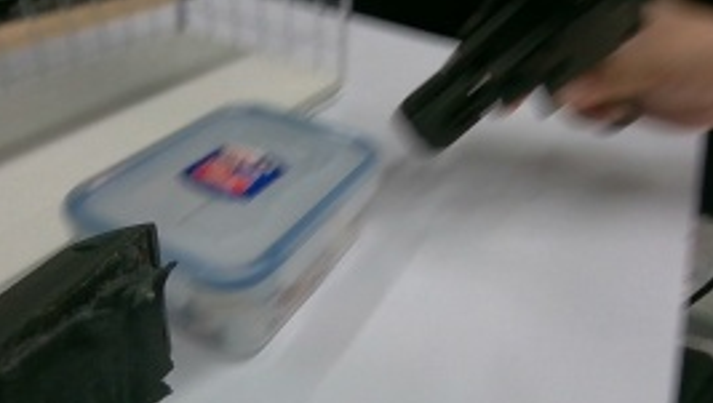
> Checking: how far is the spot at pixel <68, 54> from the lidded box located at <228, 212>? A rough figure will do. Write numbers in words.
Eleven inches.
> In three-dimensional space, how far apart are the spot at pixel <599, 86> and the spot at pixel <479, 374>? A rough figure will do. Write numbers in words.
Seven inches.
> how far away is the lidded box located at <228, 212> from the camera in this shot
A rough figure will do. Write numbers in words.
Nine inches.
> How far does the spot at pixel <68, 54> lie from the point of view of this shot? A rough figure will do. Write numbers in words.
Seventeen inches.
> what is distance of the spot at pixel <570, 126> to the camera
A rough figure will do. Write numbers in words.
Seventeen inches.
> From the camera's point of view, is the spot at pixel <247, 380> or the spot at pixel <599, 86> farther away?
The spot at pixel <599, 86>.
